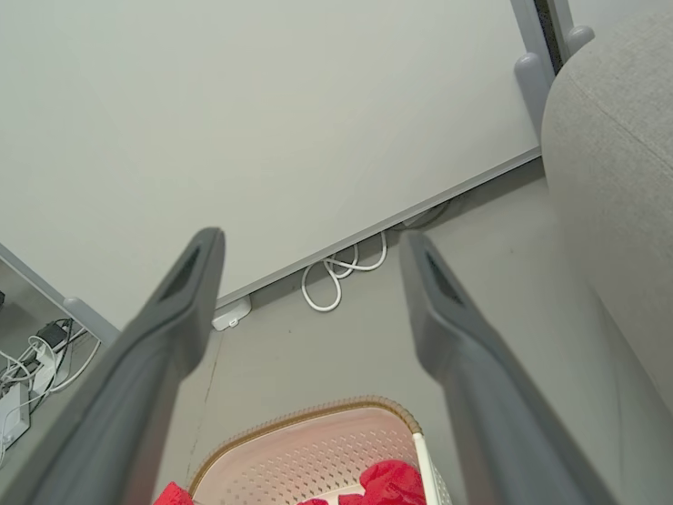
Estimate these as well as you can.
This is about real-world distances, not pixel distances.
1. Length of the straight line joining the spot at pixel (553, 170) and the spot at pixel (235, 194)? A rough figure will do.
~20 inches
2. From where this photo was taken, how far away is the spot at pixel (498, 129)? A rough figure will do.
~29 inches
3. Tell me how far it is between the spot at pixel (667, 299) and the spot at pixel (113, 469). A rough figure will do.
~13 inches
4. I'd like the distance from the camera to the spot at pixel (553, 170). A rough figure will do.
~18 inches
5. What's the distance from my viewpoint to the spot at pixel (387, 440)? A rough figure will do.
~20 inches
